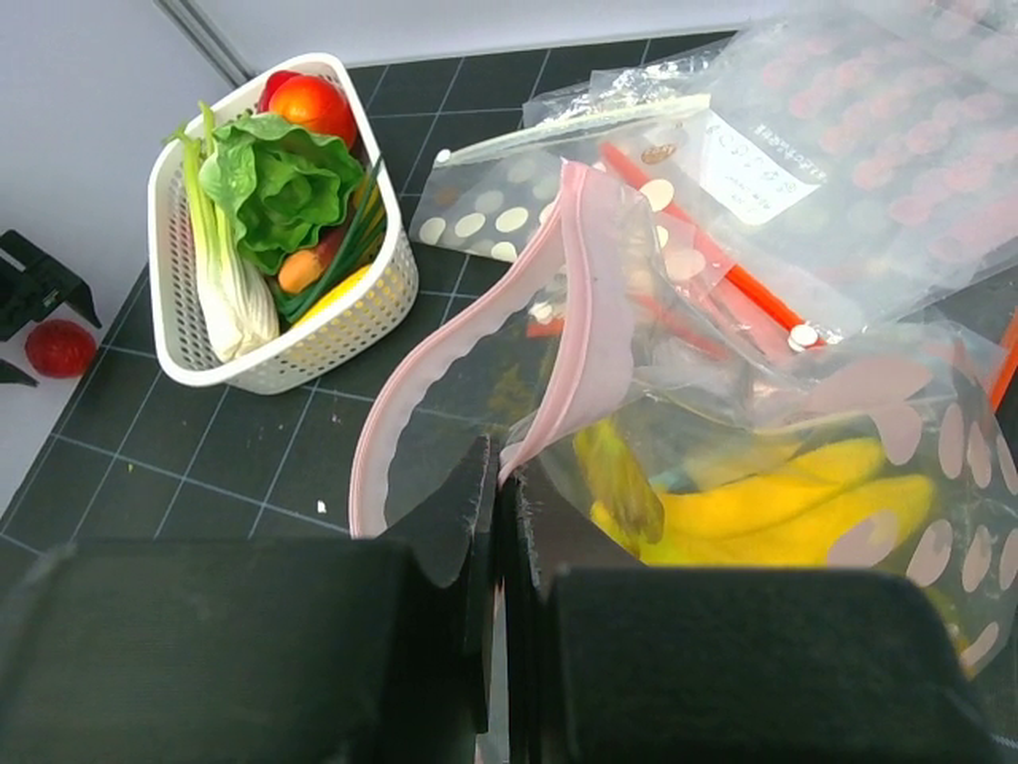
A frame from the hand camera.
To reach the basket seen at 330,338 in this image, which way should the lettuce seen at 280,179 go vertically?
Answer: down
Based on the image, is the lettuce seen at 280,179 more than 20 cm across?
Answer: no
